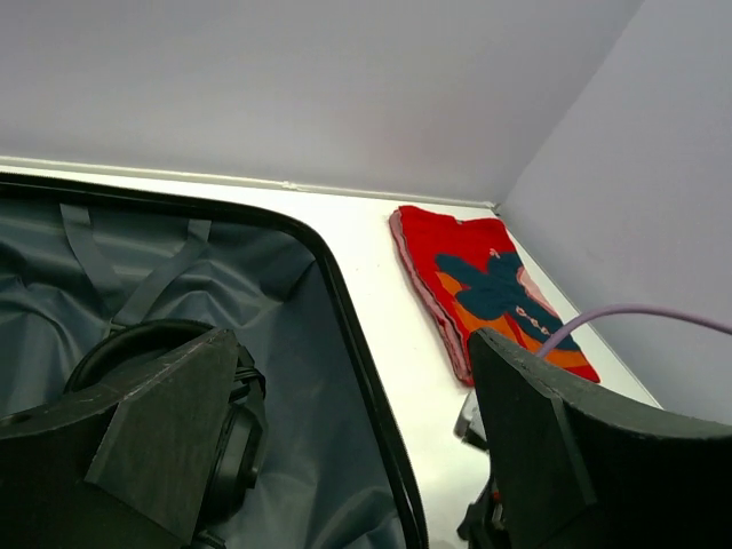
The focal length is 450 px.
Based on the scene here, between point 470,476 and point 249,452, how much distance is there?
0.286m

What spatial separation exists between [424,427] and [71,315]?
1.315 feet

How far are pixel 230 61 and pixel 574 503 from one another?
682 mm

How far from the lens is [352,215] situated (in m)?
0.806

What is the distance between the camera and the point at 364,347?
16.91 inches

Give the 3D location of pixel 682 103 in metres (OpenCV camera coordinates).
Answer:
(0.542, -0.307, 0.767)

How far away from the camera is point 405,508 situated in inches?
13.47

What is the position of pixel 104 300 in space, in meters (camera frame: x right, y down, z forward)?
(-0.264, 0.019, 0.443)

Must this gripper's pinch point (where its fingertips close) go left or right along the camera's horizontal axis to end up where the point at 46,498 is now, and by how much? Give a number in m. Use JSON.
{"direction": "left", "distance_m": 0.041}

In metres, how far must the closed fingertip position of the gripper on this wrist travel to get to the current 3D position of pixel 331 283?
0.337

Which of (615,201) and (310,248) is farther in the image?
(615,201)

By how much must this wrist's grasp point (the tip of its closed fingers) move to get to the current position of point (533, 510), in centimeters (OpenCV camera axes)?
(4.1, 3.3, -5.5)

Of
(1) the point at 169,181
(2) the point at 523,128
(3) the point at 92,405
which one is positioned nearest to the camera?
(3) the point at 92,405

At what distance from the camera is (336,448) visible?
415mm

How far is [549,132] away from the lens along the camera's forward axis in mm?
978

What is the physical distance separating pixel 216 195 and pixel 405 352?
382mm

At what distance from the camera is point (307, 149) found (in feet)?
2.542

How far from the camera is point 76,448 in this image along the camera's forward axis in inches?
2.74

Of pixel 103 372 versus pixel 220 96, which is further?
pixel 220 96

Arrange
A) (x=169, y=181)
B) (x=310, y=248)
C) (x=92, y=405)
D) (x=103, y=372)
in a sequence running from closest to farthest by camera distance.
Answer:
(x=92, y=405), (x=103, y=372), (x=310, y=248), (x=169, y=181)

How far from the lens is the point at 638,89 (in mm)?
825

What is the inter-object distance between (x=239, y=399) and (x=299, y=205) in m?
0.435

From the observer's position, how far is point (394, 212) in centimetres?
82.4

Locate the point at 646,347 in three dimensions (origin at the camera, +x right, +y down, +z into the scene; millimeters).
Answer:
(517, 123, 826)

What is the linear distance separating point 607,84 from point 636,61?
5.8 cm

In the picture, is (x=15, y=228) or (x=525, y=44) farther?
(x=525, y=44)

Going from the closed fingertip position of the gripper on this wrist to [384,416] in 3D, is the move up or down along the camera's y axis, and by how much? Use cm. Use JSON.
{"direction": "down", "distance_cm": 10.2}
